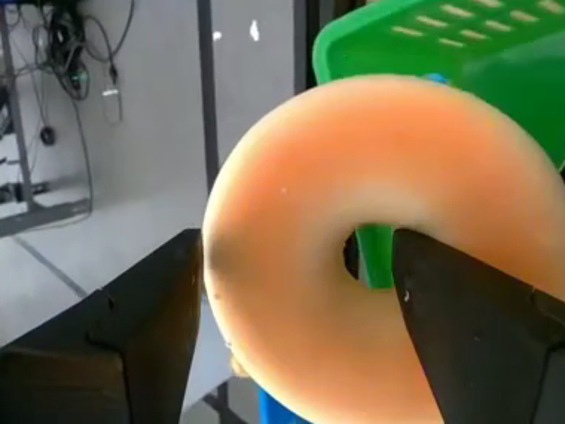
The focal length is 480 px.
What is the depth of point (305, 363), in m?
0.110
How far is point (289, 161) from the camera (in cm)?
10.5
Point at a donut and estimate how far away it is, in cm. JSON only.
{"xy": [385, 149], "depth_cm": 10.1}
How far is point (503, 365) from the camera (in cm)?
6.7
